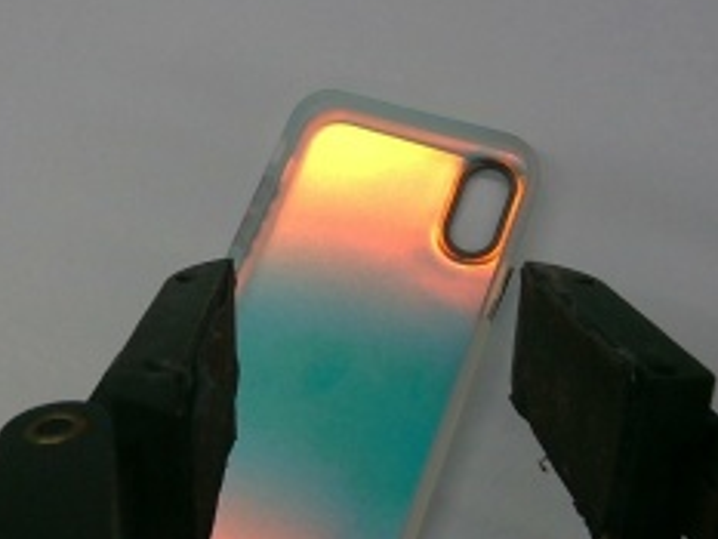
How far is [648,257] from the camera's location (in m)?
0.18

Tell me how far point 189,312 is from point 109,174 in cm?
14.3

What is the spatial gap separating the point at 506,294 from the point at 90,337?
0.391 feet

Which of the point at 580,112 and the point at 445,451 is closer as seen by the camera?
the point at 445,451

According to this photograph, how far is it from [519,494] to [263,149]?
12.1 centimetres

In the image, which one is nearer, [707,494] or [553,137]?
[707,494]

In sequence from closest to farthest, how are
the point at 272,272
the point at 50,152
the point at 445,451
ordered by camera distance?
the point at 445,451 < the point at 272,272 < the point at 50,152

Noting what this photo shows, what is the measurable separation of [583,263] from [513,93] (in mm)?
55

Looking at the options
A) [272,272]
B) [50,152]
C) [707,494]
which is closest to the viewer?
[707,494]

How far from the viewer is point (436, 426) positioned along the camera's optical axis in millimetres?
173

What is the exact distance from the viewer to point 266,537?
0.17 meters

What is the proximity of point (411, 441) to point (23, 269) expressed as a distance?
12.9cm

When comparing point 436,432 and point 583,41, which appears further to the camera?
point 583,41

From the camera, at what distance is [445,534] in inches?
6.50

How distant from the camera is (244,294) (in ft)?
0.62

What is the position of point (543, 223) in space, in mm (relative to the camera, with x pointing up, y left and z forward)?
(13, -50, 187)

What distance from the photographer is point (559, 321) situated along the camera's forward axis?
8.9cm

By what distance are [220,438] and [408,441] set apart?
10.0 centimetres

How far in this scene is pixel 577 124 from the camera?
7.67 inches

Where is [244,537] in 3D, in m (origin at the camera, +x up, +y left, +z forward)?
(-0.069, 0.029, 0.169)

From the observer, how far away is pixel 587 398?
0.08 metres

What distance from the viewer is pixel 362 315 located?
184 mm

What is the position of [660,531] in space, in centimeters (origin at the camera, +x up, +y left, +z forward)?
(-3.0, -3.4, 7.7)
